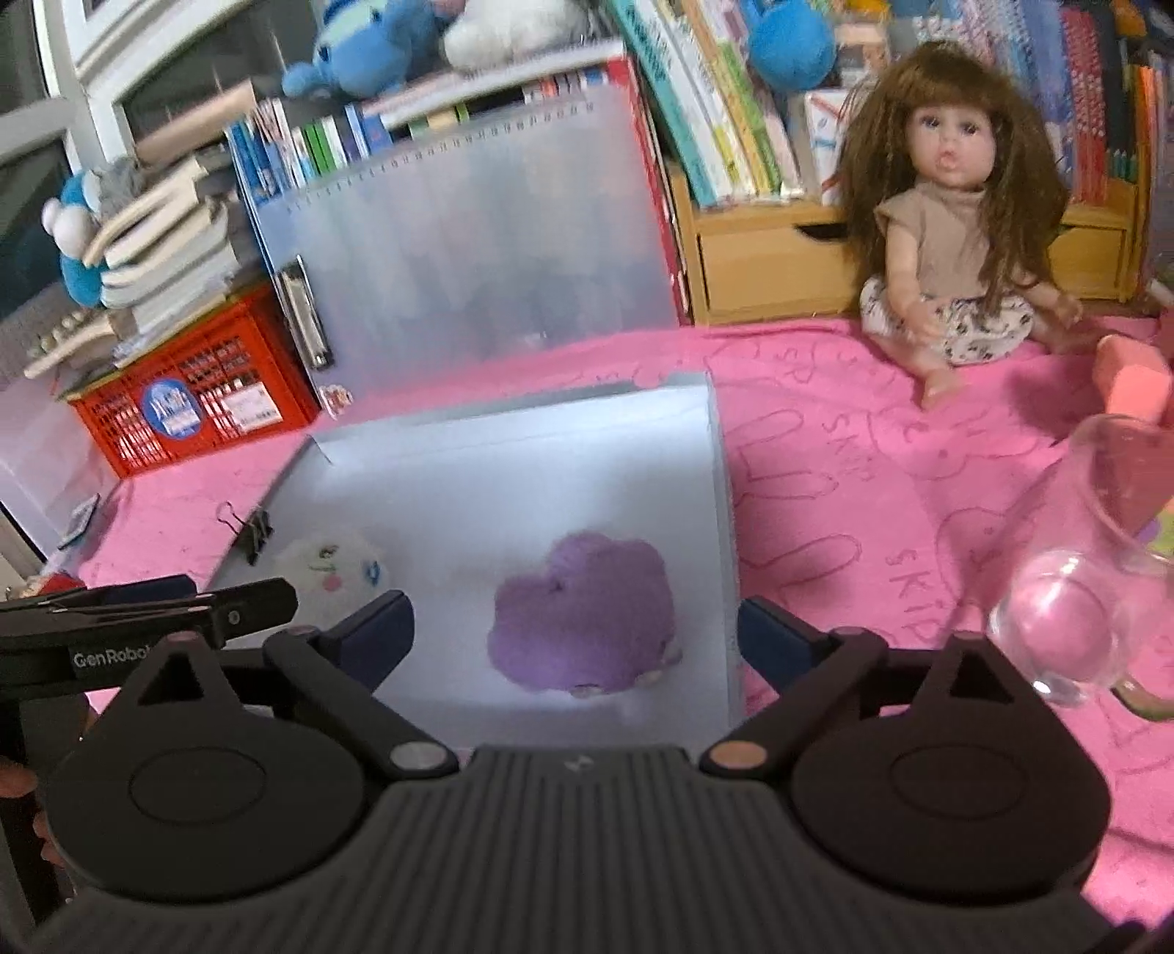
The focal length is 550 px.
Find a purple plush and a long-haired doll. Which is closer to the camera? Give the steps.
Purple plush: at (584, 613), depth ≈ 20.7 cm
Long-haired doll: at (954, 221), depth ≈ 28.5 cm
Depths: 20.7 < 28.5
Closer to the camera: purple plush
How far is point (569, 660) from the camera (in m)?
0.199
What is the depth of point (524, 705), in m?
0.215
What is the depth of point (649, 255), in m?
0.396
